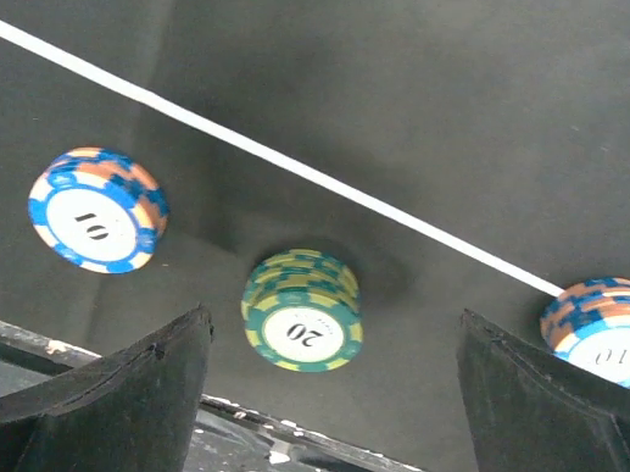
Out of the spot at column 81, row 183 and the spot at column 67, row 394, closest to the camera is the spot at column 67, row 394.
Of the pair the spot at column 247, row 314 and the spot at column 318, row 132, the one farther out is the spot at column 247, row 314.
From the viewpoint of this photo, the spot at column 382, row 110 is 138 millimetres away.
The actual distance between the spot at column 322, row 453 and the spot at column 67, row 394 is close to 206 millimetres.
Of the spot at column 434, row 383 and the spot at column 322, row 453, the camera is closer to the spot at column 434, row 383.
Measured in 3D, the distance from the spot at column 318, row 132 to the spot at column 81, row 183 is 74 millimetres.
